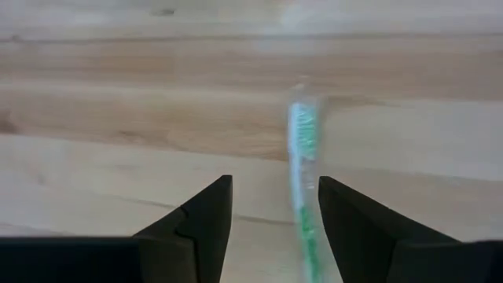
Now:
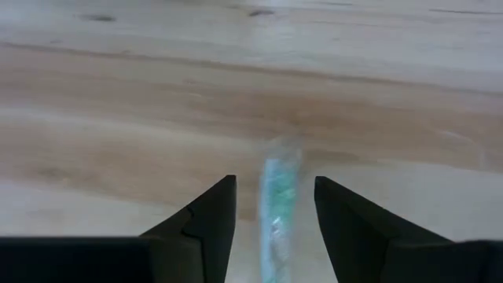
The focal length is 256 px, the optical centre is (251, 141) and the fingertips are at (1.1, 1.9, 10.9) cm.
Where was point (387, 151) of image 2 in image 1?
[394, 91]
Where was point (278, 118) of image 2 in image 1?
[303, 74]
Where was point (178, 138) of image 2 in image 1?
[223, 98]
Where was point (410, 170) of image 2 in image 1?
[416, 105]
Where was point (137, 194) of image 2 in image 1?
[192, 146]
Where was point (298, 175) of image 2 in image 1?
[321, 119]
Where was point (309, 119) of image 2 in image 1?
[327, 71]
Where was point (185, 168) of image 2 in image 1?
[228, 121]
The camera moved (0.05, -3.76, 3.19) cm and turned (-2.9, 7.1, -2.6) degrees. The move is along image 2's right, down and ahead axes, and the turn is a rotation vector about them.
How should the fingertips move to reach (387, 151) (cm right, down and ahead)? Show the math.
Match in image 1: (394, 91)
Lens distortion: small
With the camera's turn undone = (394, 91) rotated by (2.9, -7.1, 2.6) degrees = (358, 86)
Shift in y = 86 − 151 = -65 px
Pixels from centre = 86 − 141 = -55 px
Depth = (focal length × move down − pixels from centre × move ahead) / shift = (256 × (-3.76) − (-55) × 3.19) / (-65) = (-962.56 − (-175.45)) / (-65) = -787.11 / (-65) = 12.1 cm
Right of the camera = (x − centre x) × depth / focal length = (387 − 251) × 12.1 / 256 = 6.4 cm
Down from the camera = (y − centre y) × depth / focal length = (151 − 141) × 12.1 / 256 = 0.5 cm
From the fingertips = (right, down, depth) − fingertips = (6.4, 0.5, 12.1) − (1.1, 1.9, 10.9) = (5.3, -1.4, 1.2) cm
Between the fingers? no
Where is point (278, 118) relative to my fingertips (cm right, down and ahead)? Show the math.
Match in image 1: (303, 74)
Lens distortion: small
With the camera's turn undone = (303, 74) rotated by (2.9, -7.1, 2.6) degrees = (274, 63)
Shift in y = 63 − 118 = -55 px
Pixels from centre = 63 − 141 = -78 px
Depth = (focal length × move down − pixels from centre × move ahead) / shift = (256 × (-3.76) − (-78) × 3.19) / (-55) = (-962.56 − (-248.82)) / (-55) = -713.74 / (-55) = 13.0 cm
Right of the camera = (x − centre x) × depth / focal length = (278 − 251) × 13.0 / 256 = 1.4 cm
Down from the camera = (y − centre y) × depth / focal length = (118 − 141) × 13.0 / 256 = -1.2 cm
From the fingertips = (right, down, depth) − fingertips = (1.4, -1.2, 13.0) − (1.1, 1.9, 10.9) = (0.3, -3.1, 2.1) cm
Between the fingers? no
